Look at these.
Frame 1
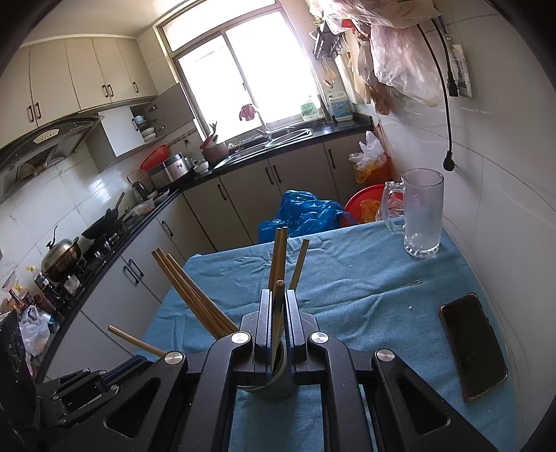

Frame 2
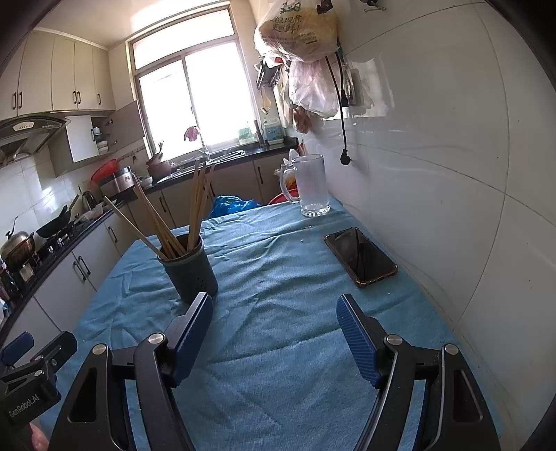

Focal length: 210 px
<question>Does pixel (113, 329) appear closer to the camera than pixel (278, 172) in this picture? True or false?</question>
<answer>True</answer>
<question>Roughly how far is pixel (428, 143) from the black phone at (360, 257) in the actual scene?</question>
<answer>It's about 10.7 in.</answer>
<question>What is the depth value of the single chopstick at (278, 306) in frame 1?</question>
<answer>The depth is 5.0 in.</answer>
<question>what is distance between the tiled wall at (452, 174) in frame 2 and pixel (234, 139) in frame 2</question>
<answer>78.1 in or so.</answer>
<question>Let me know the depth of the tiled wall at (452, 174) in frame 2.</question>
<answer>Around 10.7 in.</answer>
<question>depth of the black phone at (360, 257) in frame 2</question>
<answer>That's 14.1 in.</answer>
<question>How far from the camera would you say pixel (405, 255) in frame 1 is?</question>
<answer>Estimated at 14.4 in.</answer>
